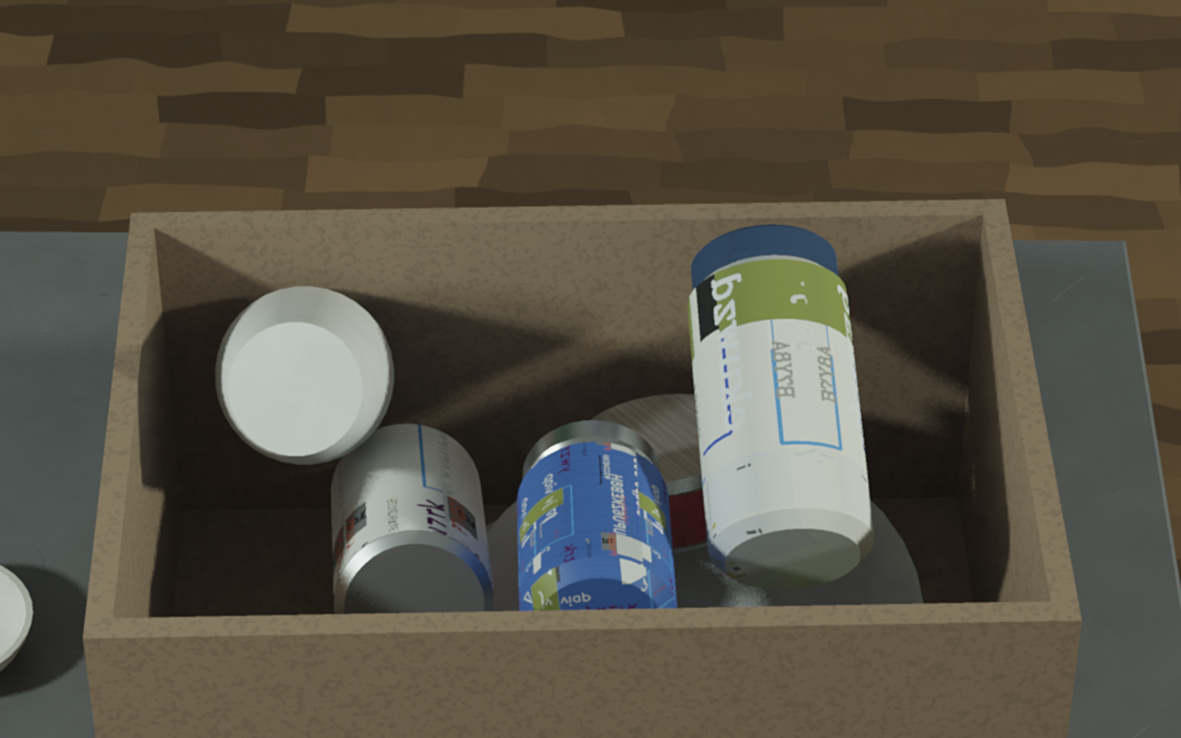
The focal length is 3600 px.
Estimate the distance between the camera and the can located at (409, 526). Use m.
1.48
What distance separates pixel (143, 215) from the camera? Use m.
1.56
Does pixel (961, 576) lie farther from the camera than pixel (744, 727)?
yes
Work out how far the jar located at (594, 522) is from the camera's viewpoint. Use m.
1.43
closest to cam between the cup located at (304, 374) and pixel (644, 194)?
cup located at (304, 374)
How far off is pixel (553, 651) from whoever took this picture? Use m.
1.38
